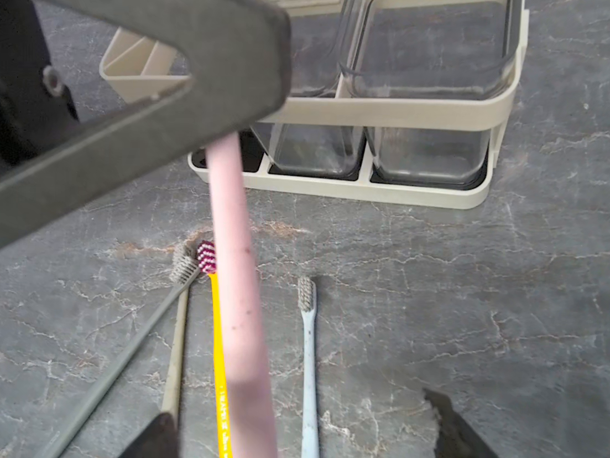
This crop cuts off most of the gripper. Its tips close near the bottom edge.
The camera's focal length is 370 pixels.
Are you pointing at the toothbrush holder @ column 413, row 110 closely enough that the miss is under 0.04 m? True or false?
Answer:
false
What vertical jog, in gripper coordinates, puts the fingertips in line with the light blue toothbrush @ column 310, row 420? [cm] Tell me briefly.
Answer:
It's 10.6 cm down in the gripper's frame.
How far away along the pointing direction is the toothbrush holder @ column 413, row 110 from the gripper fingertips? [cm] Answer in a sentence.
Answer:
Only counting the approach direction, the toothbrush holder @ column 413, row 110 is forward of the fingertip plane by 11.2 cm.
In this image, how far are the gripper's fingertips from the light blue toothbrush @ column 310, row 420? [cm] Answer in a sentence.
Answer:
Measured from the fingertips, the light blue toothbrush @ column 310, row 420 is 13.6 cm away.
